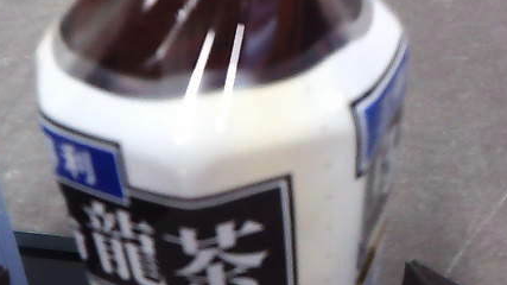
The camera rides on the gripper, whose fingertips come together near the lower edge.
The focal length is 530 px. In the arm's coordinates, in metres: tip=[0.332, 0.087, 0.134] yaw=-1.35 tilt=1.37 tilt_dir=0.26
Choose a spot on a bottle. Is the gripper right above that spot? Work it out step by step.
Bottle: pixel (223, 74)
Going straight down, the gripper lands at: (209, 281)
Error right in the image: about 0.010 m
Error up in the image: about -0.011 m (measured parallel to the ground, though from here the point appears above the landing spot)
Image right, in the arm's axes = (cos(yaw), sin(yaw)) = (cos(-1.35), sin(-1.35)) = (0.219, -0.976)
Image up, in the arm's axes = (-sin(yaw), cos(yaw)) = (0.976, 0.219)
Move = error right * image right + error up * image up = 0.010 * (0.219, -0.976) + (-0.011) * (0.976, 0.219) = (-0.009, -0.012) m
Goal = tip + move = (0.332, 0.087) + (-0.009, -0.012) = (0.323, 0.075) m
Length of the move = sqrt((-0.009)^2 + (-0.012)^2) = 0.015 m
Lined up (within 0.02 m)? 0.015 < 0.02, so yes
